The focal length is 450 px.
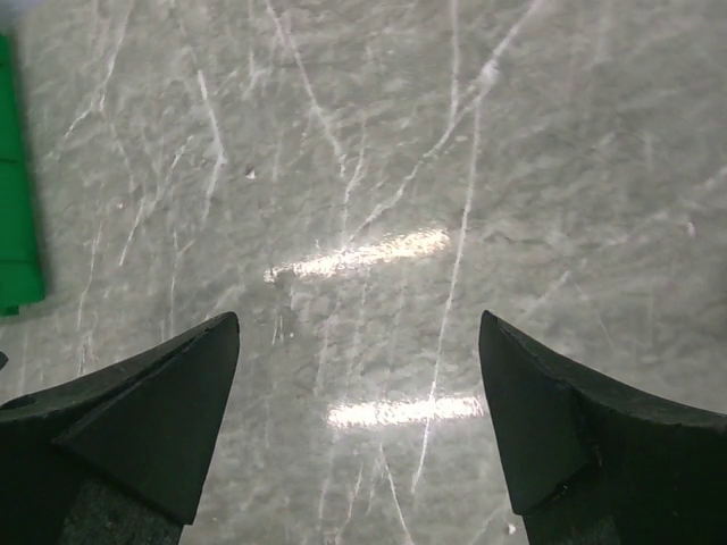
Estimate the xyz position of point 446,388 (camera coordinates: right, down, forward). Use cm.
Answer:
(6.1, 9.8, 36.9)

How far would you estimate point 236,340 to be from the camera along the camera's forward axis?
146 millimetres

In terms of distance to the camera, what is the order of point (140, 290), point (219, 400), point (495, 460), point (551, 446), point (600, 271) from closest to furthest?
point (551, 446)
point (219, 400)
point (600, 271)
point (495, 460)
point (140, 290)

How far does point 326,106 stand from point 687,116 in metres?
0.281

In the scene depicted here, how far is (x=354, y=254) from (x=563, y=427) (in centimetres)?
32.1

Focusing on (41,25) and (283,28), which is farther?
(41,25)

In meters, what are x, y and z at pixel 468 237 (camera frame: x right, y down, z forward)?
(0.077, -0.026, 0.360)

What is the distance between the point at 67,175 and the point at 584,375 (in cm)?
60.9

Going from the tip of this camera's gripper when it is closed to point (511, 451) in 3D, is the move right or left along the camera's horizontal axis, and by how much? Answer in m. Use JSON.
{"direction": "right", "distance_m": 0.041}

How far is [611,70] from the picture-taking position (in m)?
0.322

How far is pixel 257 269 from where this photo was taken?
1.419ft

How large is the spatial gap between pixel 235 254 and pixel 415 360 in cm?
20.4

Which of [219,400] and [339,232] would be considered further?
[339,232]

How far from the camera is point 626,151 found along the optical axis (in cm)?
31.9

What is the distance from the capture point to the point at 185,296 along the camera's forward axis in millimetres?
465

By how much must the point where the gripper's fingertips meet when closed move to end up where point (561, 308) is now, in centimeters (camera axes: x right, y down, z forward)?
(14.8, 1.0, 18.7)

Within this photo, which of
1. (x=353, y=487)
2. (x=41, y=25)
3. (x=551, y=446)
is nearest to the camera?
(x=551, y=446)

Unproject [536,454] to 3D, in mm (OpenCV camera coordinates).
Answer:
(36, 40, 96)

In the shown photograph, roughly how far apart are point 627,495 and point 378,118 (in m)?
0.363

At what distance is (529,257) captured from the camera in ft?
1.128

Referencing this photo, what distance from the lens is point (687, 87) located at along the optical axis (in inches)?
12.02

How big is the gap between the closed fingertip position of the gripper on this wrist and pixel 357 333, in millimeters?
250

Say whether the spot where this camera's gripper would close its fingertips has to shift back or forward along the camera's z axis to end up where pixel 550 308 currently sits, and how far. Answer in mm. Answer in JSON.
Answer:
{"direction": "forward", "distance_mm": 190}

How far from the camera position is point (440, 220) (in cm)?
36.8

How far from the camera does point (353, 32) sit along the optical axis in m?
0.393

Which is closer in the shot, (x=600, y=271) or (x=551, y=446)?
(x=551, y=446)

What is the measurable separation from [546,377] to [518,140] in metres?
0.293
